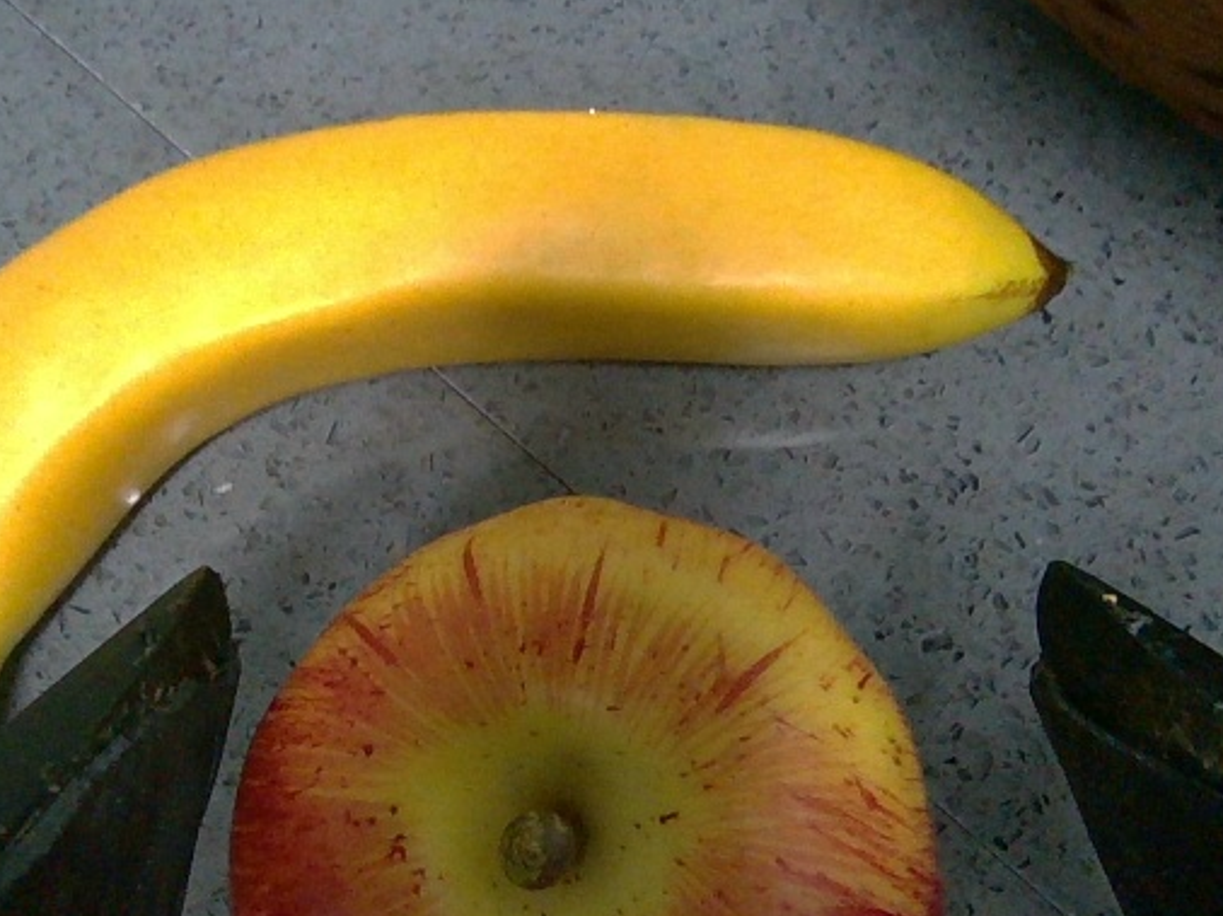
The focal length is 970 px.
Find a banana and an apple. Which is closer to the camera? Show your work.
Banana: pixel (271, 271), depth ≈ 13.8 cm
Apple: pixel (588, 723), depth ≈ 8.1 cm
Comparison: 8.1 < 13.8
Answer: apple
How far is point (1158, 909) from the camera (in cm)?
7.8
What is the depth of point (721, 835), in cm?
7.7
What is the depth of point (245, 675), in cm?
14.9
